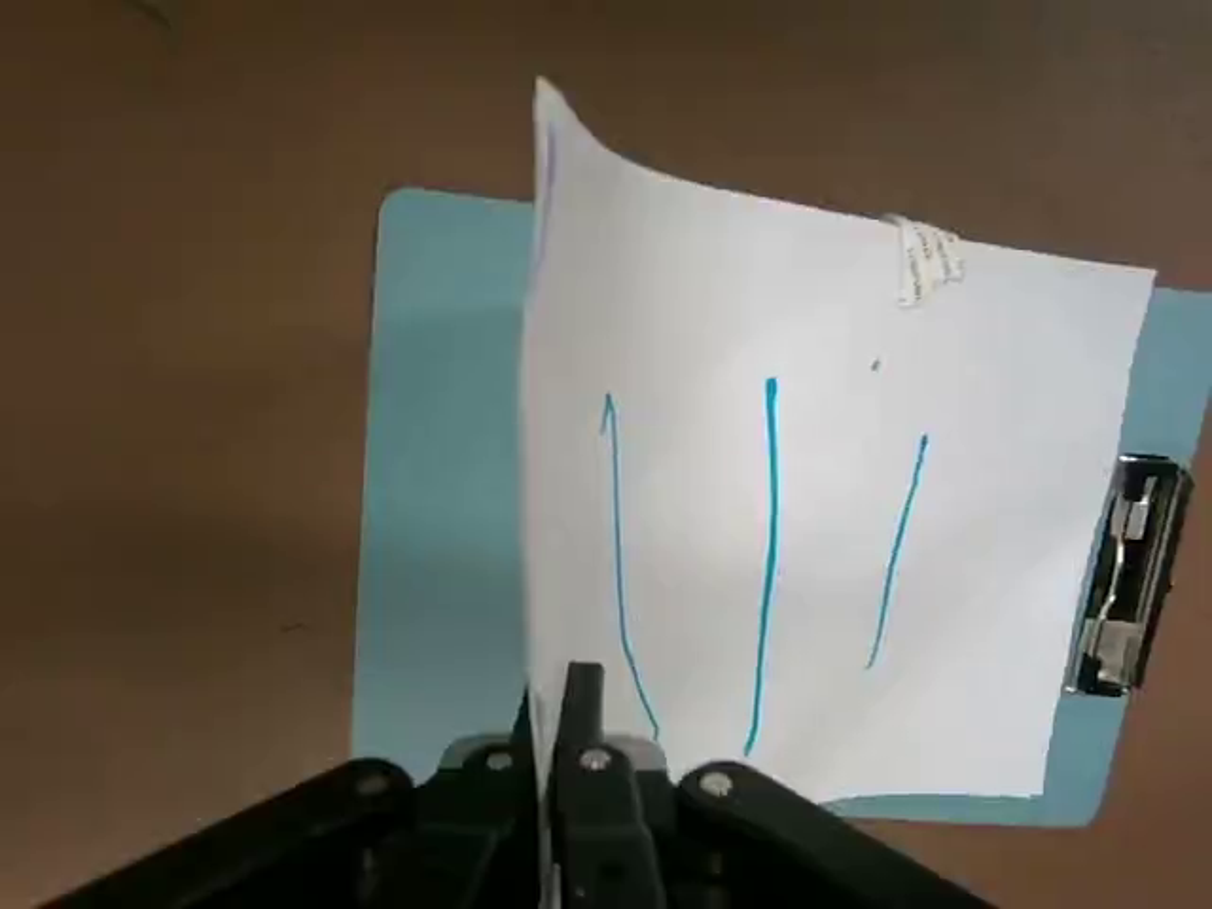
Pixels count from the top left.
- the clip located at (x=1129, y=576) depth estimate (inches): 11.3
- real length of the clip located at (x=1129, y=576) (inches): 3.9
